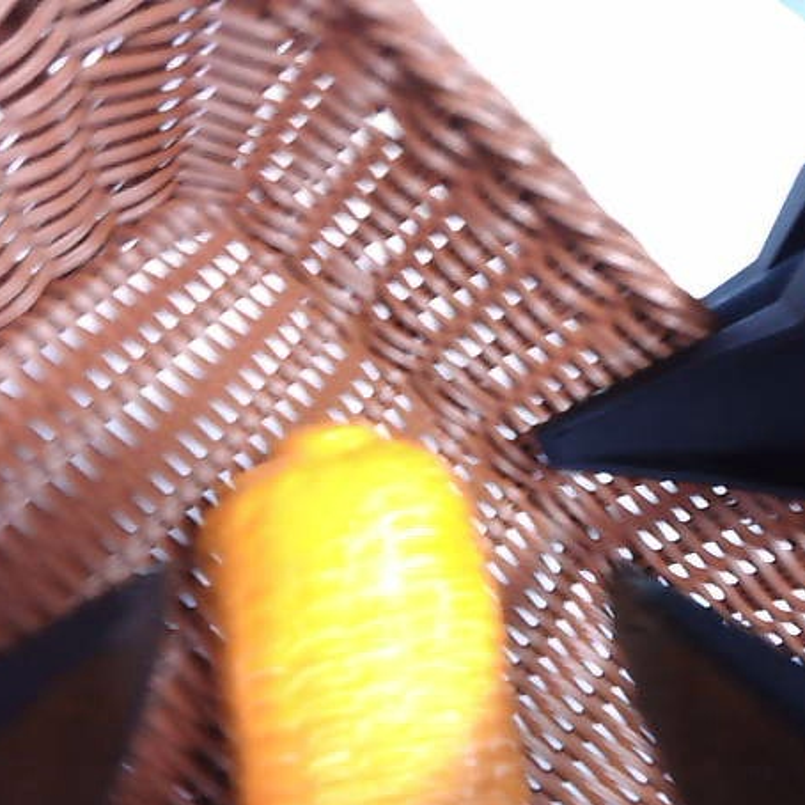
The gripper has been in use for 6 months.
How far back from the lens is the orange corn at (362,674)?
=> Approximately 16.1 centimeters.
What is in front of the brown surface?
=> a rounded yellow-orange object
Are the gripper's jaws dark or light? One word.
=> Dark
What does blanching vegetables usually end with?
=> a plunge into ice water
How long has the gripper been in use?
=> 6 months
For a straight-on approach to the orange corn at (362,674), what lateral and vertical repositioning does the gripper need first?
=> Left by 0.6 centimeters, down by 3.1 centimeters.
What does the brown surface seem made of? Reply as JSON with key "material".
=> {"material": "wicker"}
